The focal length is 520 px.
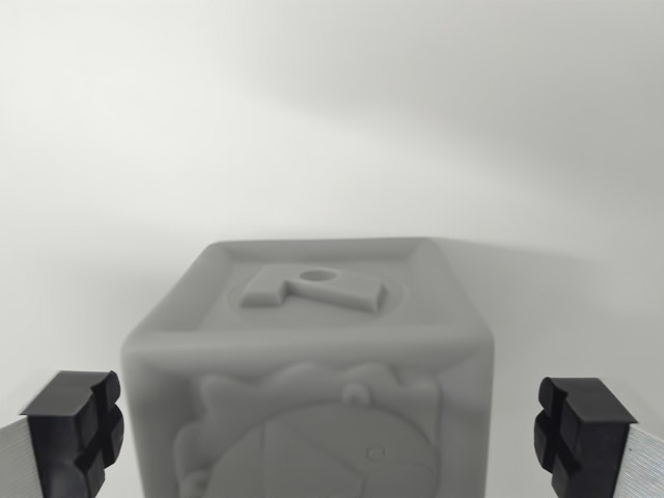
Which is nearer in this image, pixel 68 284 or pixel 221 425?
pixel 221 425

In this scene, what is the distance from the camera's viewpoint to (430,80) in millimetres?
110

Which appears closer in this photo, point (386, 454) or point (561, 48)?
point (386, 454)

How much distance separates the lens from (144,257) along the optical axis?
121 mm

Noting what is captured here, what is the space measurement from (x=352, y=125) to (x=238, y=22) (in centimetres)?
3.1

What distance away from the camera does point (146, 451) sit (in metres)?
0.081

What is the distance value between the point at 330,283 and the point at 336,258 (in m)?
0.022

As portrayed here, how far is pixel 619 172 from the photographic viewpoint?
116mm

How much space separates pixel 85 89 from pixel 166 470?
7.8cm

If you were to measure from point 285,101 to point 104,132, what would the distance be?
40 mm

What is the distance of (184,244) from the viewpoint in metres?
0.121

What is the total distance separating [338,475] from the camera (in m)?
0.082

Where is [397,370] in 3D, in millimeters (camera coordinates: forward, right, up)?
(78, 9, -18)

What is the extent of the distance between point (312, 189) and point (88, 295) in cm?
5.8

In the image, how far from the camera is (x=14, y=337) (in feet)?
0.417

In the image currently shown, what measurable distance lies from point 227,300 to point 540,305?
7.4 centimetres

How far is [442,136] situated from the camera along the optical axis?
0.373 feet

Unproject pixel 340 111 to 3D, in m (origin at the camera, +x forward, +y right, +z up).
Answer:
(0.112, 0.000, 0.030)

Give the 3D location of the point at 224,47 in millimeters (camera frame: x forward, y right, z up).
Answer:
(108, -24, 42)

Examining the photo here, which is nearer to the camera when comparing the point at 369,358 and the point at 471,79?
the point at 369,358

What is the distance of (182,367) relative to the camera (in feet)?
0.251
